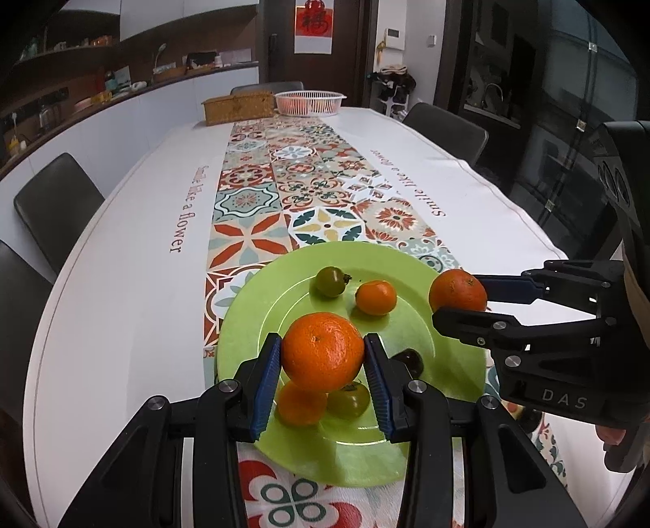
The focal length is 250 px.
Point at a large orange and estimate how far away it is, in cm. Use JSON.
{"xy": [321, 356], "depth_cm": 10.1}
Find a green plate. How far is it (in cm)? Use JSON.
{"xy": [337, 451], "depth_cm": 13.3}
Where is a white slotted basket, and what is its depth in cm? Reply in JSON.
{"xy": [301, 103], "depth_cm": 72.5}
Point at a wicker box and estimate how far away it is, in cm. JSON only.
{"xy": [251, 105], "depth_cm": 70.1}
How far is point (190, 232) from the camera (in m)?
0.30
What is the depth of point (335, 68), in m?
1.66
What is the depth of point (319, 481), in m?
0.11
